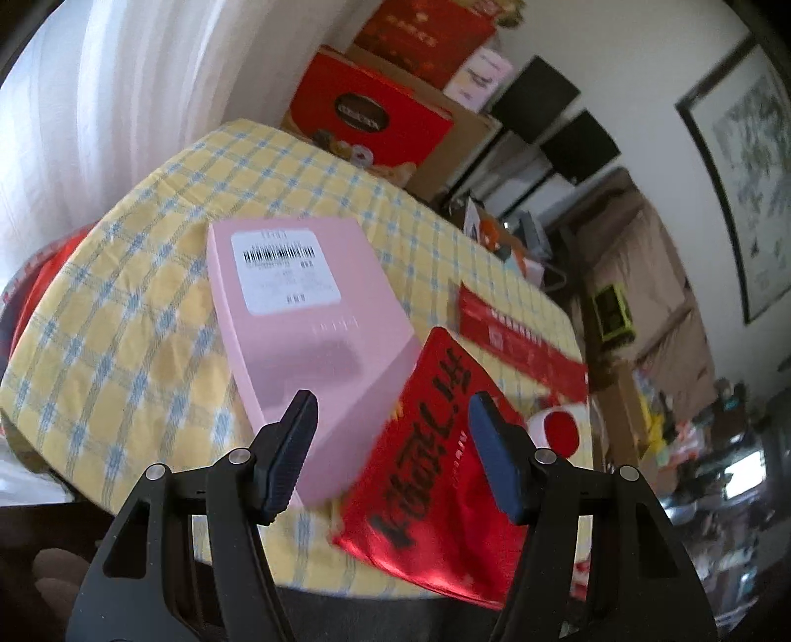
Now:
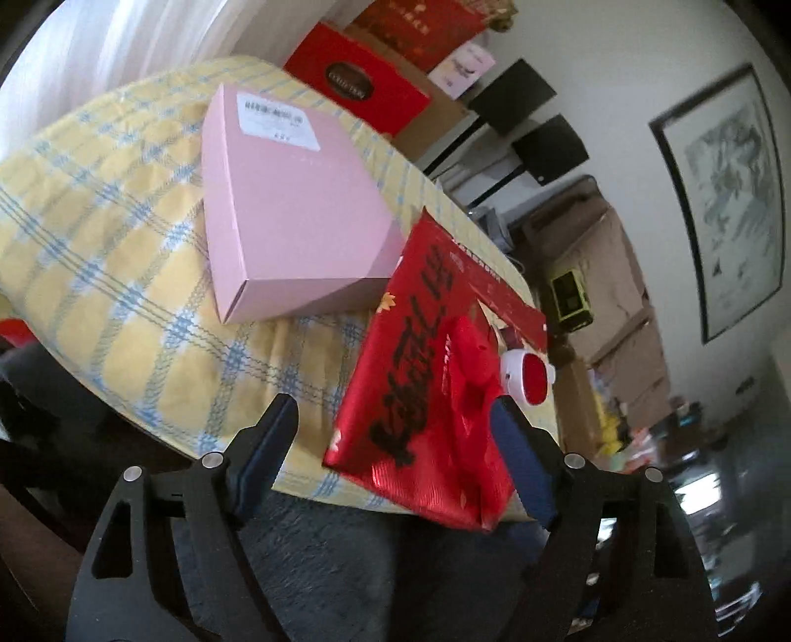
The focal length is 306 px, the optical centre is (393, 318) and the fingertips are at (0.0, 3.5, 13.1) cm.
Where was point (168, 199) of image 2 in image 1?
[199, 382]
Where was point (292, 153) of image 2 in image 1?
[311, 322]
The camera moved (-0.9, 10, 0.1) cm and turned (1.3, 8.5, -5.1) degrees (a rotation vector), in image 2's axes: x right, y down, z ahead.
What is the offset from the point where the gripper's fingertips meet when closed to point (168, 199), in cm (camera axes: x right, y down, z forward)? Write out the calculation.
Match in image 1: (199, 382)
Lens distortion: too large to triangulate
Depth ≈ 13.2 cm
Right of the camera ≈ -13.0 cm
Down from the camera ≈ -6.9 cm
Offset = (right, down, depth) − fingertips = (-13.0, -6.9, 13.2) − (0.0, 3.5, 13.1) = (-13.0, -10.4, 0.1) cm
Between the fingers? no
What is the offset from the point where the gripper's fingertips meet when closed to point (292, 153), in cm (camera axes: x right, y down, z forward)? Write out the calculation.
Match in image 1: (311, 322)
Lens distortion: too large to triangulate
Depth ≈ 15.8 cm
Right of the camera ≈ -6.1 cm
Down from the camera ≈ -10.0 cm
Offset = (right, down, depth) − fingertips = (-6.1, -10.0, 15.8) − (0.0, 3.5, 13.1) = (-6.1, -13.5, 2.7) cm
Between the fingers? no
